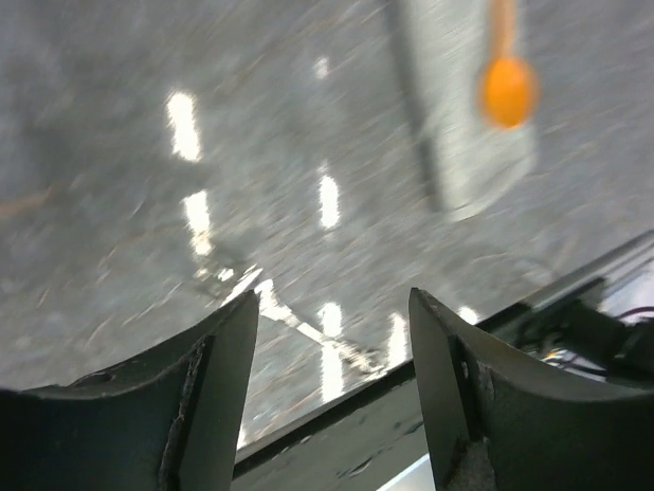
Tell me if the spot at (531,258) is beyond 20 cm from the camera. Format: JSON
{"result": true}

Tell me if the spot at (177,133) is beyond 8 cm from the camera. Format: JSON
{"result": true}

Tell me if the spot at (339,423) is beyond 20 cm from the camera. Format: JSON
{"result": true}

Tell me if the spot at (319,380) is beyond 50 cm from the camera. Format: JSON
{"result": false}

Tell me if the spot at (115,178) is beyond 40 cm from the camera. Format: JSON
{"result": false}

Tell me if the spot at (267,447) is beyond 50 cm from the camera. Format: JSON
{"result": false}

